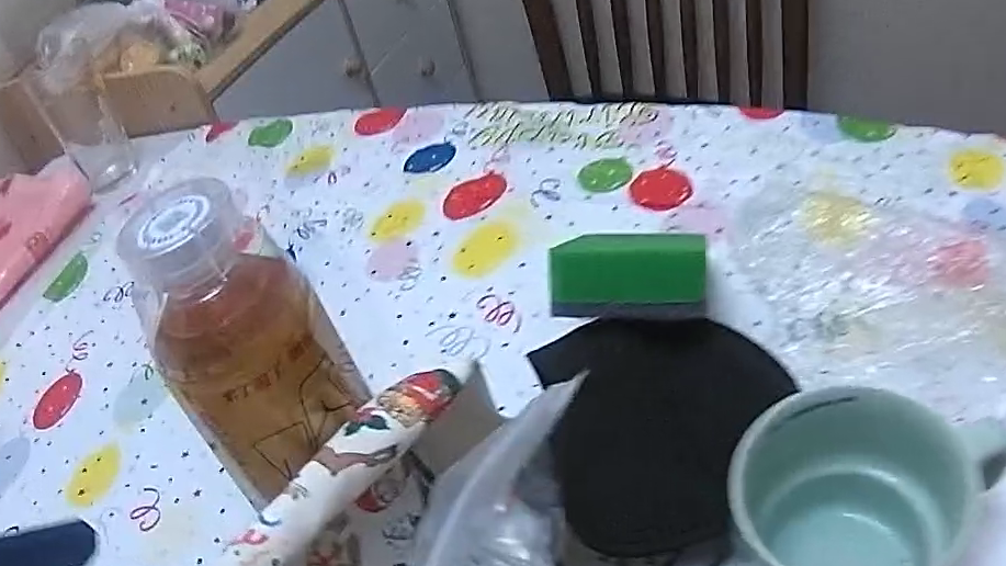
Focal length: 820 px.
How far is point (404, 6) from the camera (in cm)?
104.6
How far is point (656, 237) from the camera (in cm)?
36.5
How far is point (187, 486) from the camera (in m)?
0.42
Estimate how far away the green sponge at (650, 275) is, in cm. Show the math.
Real size ≈ 6.8 cm
Endpoints: (547, 275), (708, 275)
Size in the image = 708 - 547 = 161 px
Depth = focal length × real size / size in the image = 820 × 6.8 / 161 = 34.6 cm
